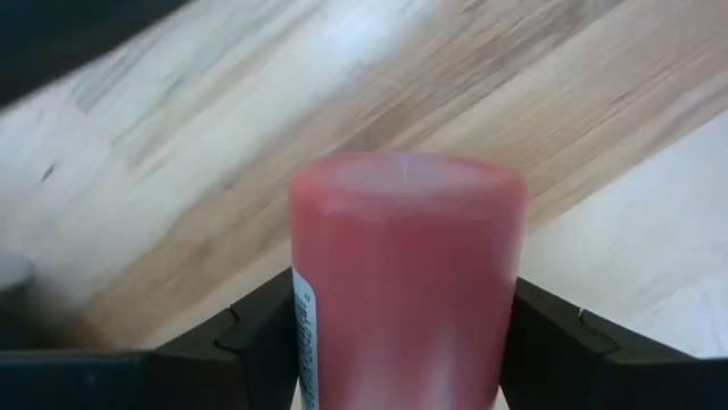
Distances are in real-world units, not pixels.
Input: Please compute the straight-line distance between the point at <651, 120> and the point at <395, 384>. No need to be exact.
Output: 4 inches.
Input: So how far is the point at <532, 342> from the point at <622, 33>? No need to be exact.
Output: 4 inches.
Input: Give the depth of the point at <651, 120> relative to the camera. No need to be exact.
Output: 4 inches.
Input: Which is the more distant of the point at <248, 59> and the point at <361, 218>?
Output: The point at <248, 59>.
